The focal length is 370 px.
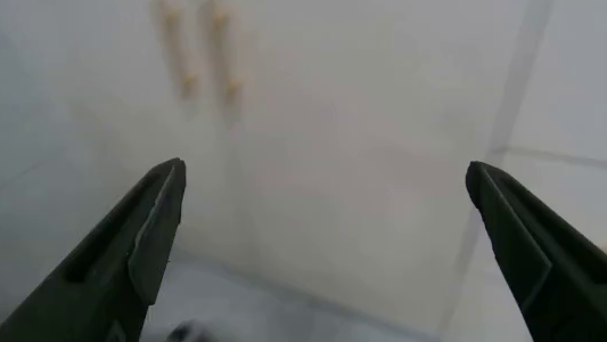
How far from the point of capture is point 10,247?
769mm

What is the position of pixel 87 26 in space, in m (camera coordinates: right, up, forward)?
(-0.335, 0.224, 0.580)

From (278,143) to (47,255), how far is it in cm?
64.7

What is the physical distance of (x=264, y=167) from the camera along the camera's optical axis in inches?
25.10

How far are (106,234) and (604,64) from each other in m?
0.451

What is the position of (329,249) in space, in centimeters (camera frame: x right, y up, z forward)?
(5.1, -15.2, 72.5)

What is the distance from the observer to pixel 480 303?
2.124 feet

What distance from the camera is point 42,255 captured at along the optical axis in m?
0.835

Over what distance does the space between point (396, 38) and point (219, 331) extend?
72.1cm

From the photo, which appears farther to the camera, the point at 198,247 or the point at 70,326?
the point at 198,247

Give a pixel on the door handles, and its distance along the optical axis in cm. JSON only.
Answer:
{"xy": [221, 51], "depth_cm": 52.1}

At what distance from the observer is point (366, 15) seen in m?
0.416

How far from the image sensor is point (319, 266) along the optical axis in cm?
77.7

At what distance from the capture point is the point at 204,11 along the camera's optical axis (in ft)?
1.605

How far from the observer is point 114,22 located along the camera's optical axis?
554 mm

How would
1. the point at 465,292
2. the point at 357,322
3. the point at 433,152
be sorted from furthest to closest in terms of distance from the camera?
the point at 357,322
the point at 465,292
the point at 433,152

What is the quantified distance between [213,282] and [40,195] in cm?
43.3

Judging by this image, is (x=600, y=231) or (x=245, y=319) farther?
(x=245, y=319)
